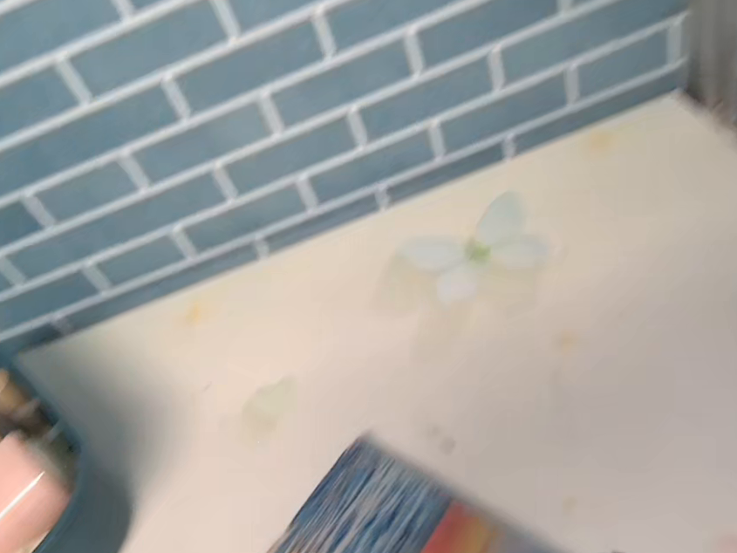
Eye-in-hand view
Measured from the camera, pixel <228, 314> is 20.7 in away.
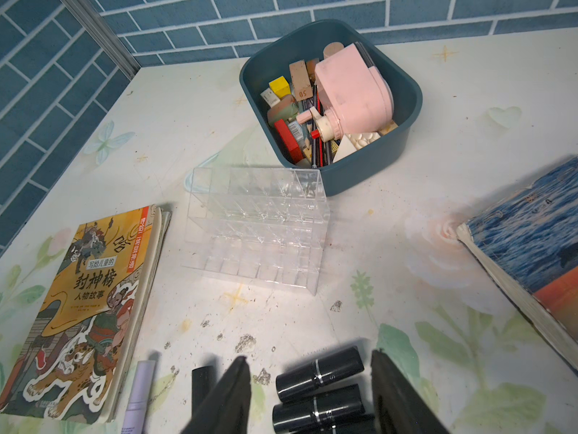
Measured from the camera, pixel <323, 330> is 9.3 in away.
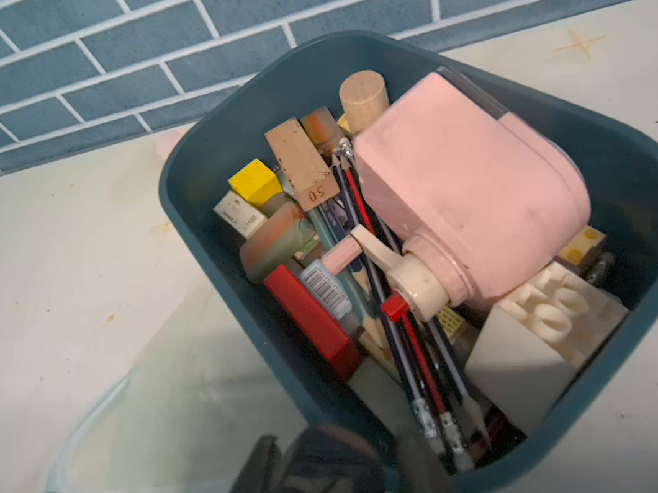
Measured from the camera, pixel <283, 425> is 8.6 in away.
